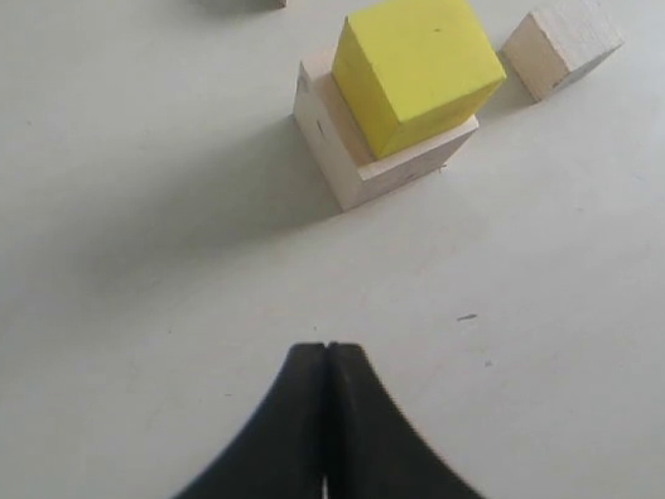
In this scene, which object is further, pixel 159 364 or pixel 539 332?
pixel 539 332

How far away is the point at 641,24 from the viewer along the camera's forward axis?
0.479 meters

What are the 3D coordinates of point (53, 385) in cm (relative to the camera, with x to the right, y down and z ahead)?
(-16.9, 8.2, 38.1)

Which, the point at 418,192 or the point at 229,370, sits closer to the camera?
the point at 229,370

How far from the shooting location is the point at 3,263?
39.0 cm

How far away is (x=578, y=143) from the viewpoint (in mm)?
454

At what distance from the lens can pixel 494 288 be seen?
0.426 metres

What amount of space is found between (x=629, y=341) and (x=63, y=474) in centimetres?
37.0

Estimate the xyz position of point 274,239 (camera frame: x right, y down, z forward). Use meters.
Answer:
(-0.039, -0.007, 0.414)

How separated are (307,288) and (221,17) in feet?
0.669

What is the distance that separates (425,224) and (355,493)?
36.4 centimetres

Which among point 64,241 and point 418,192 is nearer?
point 64,241

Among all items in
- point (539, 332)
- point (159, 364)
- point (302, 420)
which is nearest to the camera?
point (302, 420)

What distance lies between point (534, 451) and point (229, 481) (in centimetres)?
37.9

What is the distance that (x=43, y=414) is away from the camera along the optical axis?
1.238 ft

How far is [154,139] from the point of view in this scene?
1.365ft

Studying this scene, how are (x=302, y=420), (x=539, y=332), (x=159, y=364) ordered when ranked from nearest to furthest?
(x=302, y=420), (x=159, y=364), (x=539, y=332)

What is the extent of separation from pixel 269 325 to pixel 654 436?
263 mm

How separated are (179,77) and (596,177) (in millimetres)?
304

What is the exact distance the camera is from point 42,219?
398 millimetres

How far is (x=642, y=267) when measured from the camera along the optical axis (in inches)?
17.40

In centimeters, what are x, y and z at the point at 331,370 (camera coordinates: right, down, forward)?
(0.0, 2.0, 10.3)

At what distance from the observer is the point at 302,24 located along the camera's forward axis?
44.5 cm
